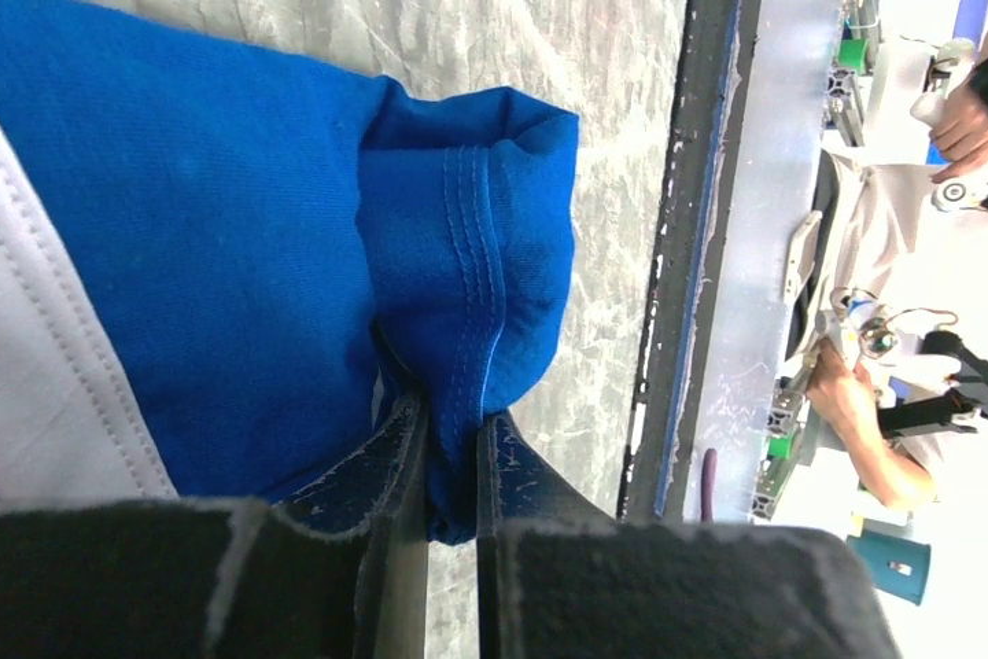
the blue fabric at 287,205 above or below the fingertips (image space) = above
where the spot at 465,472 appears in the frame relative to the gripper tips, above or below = below
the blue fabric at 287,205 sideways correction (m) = left by 0.027
